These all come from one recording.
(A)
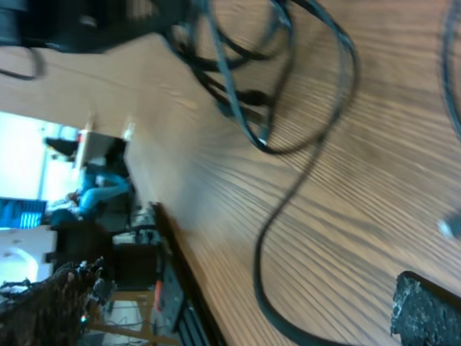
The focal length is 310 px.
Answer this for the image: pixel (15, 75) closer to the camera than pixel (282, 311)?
No.
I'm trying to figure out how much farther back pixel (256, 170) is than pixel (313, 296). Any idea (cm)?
9.4 cm farther.
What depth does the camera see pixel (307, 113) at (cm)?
The camera is 27.7 cm from pixel (307, 113).
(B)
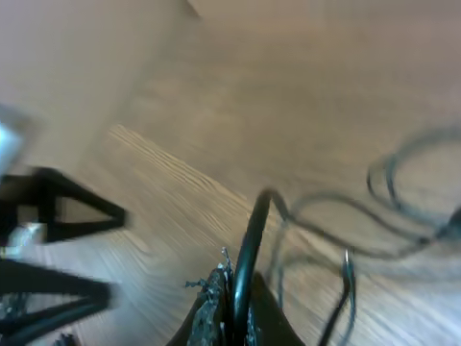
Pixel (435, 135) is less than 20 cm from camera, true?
No.
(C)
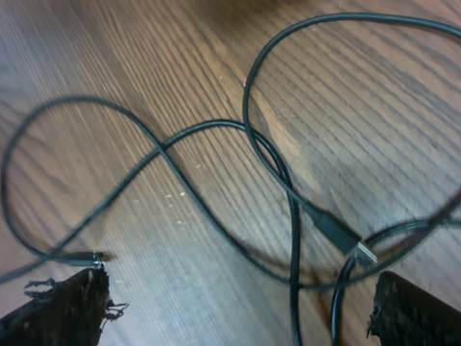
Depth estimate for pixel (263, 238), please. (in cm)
That's 20.0 cm.
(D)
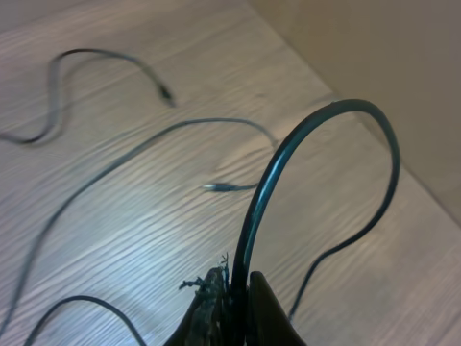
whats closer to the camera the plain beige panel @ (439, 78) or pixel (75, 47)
The plain beige panel @ (439, 78) is closer.
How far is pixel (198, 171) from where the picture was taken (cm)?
Looks like 45.6 cm.
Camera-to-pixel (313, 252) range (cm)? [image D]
Looks like 43.1 cm.
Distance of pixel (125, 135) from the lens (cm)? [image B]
Approximately 81.8 cm.
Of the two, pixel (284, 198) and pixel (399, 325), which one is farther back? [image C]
Pixel (284, 198), by depth.
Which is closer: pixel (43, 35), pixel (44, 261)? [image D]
Pretty sure it's pixel (44, 261).
